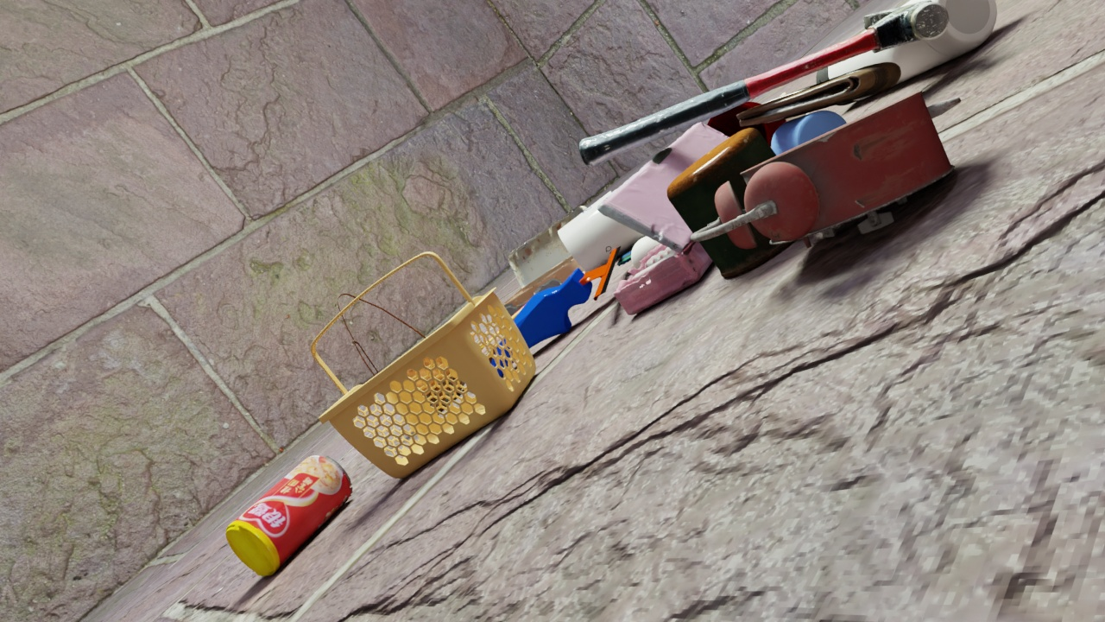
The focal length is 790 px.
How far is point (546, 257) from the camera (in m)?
1.28
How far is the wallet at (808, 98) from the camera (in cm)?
72.9
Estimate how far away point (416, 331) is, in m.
0.99
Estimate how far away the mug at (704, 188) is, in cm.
58.1
